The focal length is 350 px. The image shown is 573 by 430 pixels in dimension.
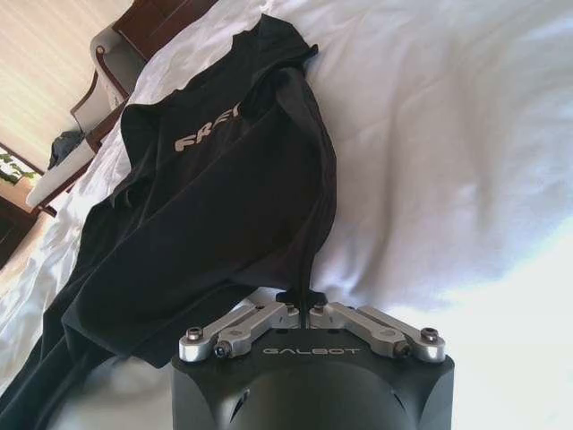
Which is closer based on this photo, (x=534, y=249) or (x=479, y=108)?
(x=534, y=249)

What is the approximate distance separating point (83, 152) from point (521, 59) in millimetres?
3672

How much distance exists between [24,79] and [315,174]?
4.287 m

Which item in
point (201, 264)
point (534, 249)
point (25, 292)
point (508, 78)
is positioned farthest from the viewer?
point (25, 292)

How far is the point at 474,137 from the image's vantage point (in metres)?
0.222

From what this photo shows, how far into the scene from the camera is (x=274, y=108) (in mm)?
367

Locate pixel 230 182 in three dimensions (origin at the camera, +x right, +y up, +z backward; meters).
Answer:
(-0.048, 0.032, -0.320)

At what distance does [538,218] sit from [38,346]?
0.476 metres

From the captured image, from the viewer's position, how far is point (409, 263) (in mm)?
204

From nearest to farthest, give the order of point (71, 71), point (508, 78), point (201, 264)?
point (508, 78)
point (201, 264)
point (71, 71)

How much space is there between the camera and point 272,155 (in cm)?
33.0

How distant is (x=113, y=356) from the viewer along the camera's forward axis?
30.8cm

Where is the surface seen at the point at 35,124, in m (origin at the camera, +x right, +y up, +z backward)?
(-2.675, 1.002, -3.750)

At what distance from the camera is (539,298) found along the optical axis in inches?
6.46

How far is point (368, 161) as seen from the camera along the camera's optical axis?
277mm

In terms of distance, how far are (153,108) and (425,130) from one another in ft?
1.728

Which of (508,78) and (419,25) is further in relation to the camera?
(419,25)

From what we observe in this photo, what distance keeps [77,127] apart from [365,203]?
4.338 meters

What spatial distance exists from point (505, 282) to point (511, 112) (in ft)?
0.365

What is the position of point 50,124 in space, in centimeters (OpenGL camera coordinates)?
(-251.3, 101.2, -375.4)

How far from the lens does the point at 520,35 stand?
0.244m

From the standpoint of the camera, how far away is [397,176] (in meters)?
0.247

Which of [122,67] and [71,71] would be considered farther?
[71,71]
